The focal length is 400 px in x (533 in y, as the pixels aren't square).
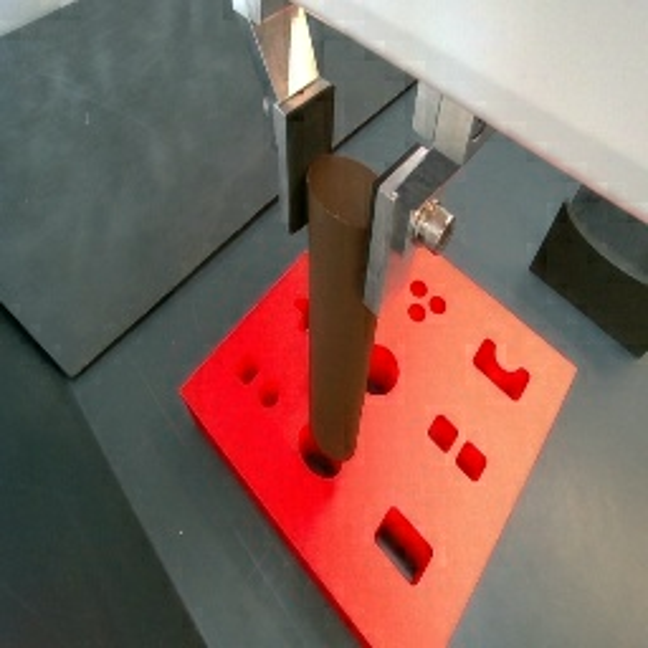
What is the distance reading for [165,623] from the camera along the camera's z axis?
0.870ft

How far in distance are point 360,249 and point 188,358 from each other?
11.33 inches

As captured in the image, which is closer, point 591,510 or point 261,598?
point 261,598

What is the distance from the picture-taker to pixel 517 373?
0.325 metres

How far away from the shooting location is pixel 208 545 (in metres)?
0.314

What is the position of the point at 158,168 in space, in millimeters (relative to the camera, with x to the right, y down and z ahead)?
(-158, -119, 393)

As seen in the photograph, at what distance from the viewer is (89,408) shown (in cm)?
36.4

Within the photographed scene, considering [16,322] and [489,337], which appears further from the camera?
[16,322]

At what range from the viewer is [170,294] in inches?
16.49

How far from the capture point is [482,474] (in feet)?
0.954

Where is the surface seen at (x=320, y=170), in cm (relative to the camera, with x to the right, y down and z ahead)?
(0.1, -4.2, 14.2)

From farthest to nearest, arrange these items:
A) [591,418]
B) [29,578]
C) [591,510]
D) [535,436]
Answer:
[591,418] > [591,510] > [535,436] > [29,578]

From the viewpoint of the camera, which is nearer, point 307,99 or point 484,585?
point 307,99

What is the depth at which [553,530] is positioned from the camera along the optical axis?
316 millimetres

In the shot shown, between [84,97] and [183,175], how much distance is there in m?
0.097

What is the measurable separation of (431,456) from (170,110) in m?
0.344

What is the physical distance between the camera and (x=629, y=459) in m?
0.340

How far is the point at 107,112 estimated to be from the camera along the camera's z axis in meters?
0.365

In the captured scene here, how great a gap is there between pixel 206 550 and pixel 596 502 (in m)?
0.320

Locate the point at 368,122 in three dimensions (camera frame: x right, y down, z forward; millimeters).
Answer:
(70, -207, 535)

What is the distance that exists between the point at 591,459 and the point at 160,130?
0.459 metres

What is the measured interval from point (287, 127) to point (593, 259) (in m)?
0.366

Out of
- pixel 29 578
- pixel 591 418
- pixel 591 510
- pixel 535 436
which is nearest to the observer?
pixel 29 578
